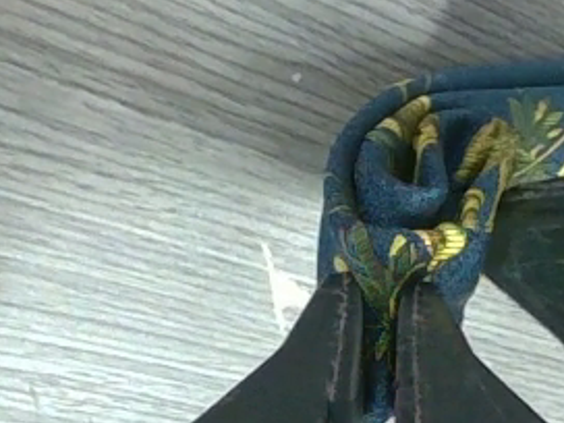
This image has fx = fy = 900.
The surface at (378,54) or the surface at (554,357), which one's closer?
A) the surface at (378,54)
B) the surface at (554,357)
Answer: A
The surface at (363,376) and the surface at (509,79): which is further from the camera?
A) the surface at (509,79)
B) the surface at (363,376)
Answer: A
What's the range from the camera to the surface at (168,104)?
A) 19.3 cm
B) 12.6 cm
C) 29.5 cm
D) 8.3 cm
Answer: A
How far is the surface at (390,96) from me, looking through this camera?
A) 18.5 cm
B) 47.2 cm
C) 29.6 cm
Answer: A
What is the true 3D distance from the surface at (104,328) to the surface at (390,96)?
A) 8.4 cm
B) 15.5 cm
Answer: A
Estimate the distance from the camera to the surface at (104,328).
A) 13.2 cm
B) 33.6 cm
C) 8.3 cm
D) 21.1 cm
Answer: D
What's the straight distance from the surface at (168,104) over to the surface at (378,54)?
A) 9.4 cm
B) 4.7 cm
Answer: B
